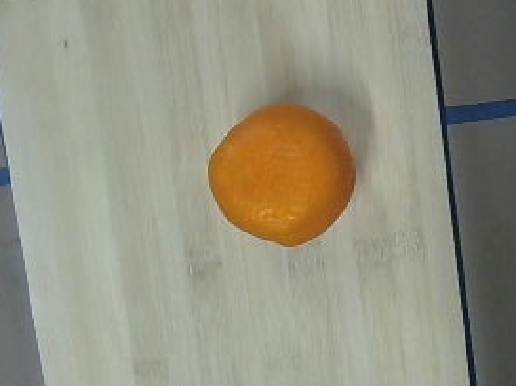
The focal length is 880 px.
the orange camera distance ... 43.0 cm.
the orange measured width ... 6.9 cm.
